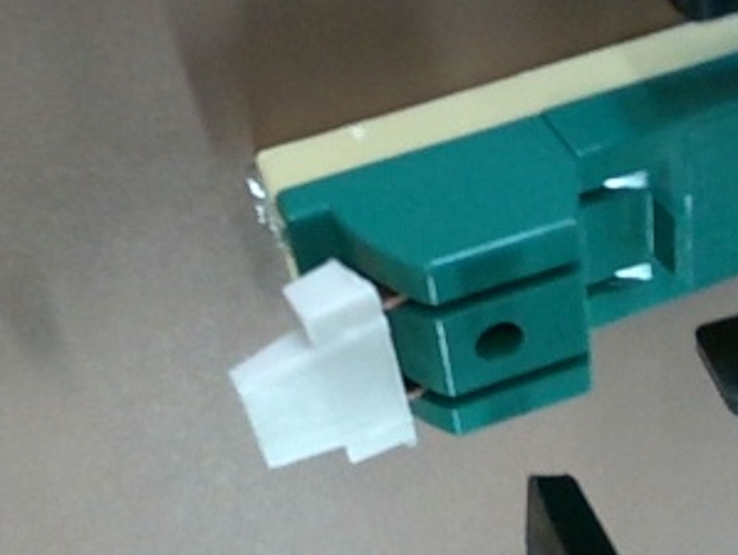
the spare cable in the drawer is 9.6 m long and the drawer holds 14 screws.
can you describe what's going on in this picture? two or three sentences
a green plastic device with a cream-coloured base comes in from the right side over a plain brownish-grey surface. a white blocky piece sits at its left end, with bits of copper-coloured metal showing between the two. a couple of black parts poke in at the right and bottom edges, probably the gripper.

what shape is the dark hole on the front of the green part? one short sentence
the hole looks round, a bit oval from this angle.

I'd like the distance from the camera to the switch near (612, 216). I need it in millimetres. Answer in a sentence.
Seen from the camera, the switch near (612, 216) lies at a depth of 179 millimetres.

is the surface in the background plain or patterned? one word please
plain

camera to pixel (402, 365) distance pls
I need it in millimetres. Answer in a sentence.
The range from the camera to pixel (402, 365) is 176 millimetres.

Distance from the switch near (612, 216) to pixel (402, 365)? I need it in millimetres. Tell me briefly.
Straight-line distance, pixel (402, 365) to the switch near (612, 216): 47 millimetres.

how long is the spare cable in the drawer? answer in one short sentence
the spare cable is 9.6 m long.

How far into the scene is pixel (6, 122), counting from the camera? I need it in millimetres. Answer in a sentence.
The camera's distance to pixel (6, 122) comes out to 168 millimetres.

